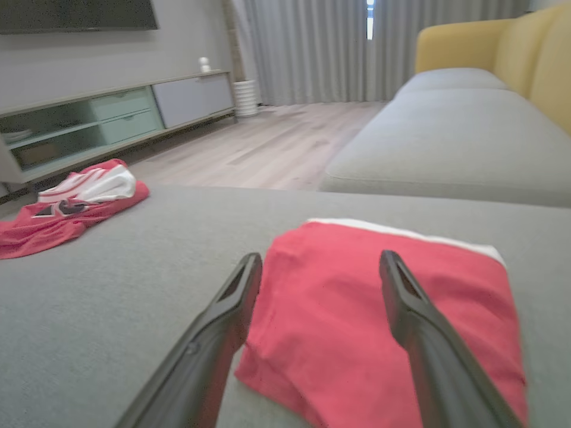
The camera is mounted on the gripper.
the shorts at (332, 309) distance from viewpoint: 0.17 m
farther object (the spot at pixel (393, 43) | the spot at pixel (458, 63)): the spot at pixel (393, 43)
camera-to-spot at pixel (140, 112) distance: 2.26 m
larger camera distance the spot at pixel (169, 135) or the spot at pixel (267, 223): the spot at pixel (169, 135)
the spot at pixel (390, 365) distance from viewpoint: 0.14 m
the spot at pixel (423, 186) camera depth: 0.53 m
